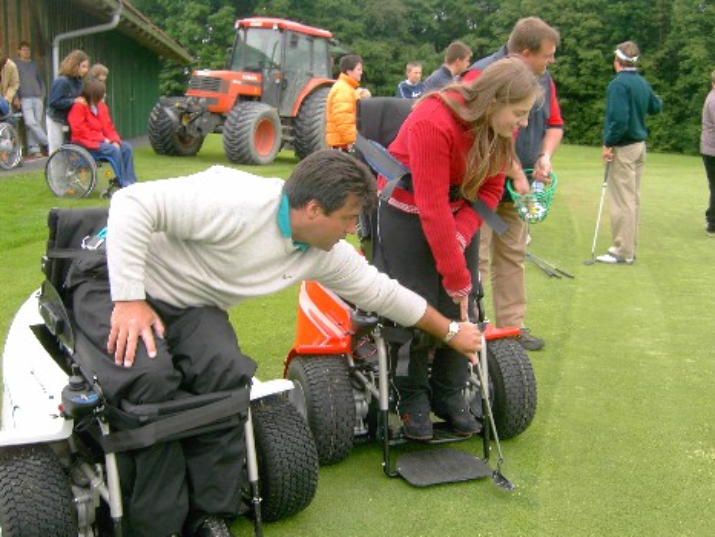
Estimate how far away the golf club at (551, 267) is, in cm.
766.0
